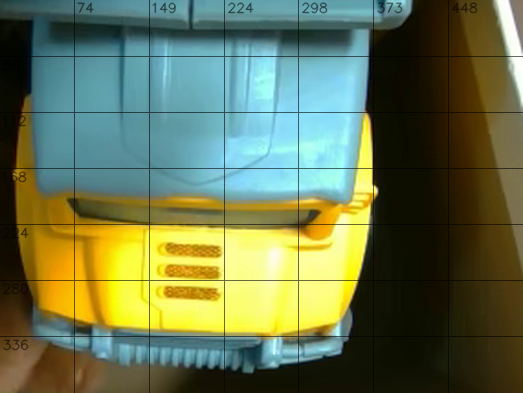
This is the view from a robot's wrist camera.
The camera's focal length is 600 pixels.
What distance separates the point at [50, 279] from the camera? 8 centimeters
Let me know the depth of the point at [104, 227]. 8 centimeters
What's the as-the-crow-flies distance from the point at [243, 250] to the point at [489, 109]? 4 centimeters
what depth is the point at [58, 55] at 7 centimeters
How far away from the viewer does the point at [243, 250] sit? 8 centimeters
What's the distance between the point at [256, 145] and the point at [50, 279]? 4 centimeters
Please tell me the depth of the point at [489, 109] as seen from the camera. 9 centimeters
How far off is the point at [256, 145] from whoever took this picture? 7 centimeters
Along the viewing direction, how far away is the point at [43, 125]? 7 centimeters
